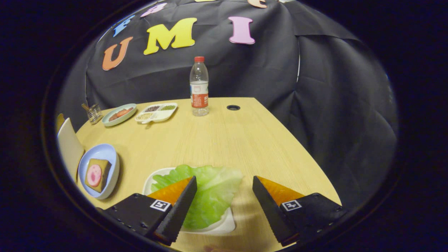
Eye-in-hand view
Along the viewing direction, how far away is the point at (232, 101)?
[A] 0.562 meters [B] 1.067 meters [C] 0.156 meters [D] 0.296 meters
A
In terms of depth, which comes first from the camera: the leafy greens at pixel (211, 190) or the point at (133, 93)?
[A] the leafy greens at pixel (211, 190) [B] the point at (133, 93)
A
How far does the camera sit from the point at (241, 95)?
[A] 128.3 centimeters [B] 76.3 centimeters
B
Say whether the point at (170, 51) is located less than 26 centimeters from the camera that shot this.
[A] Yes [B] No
B
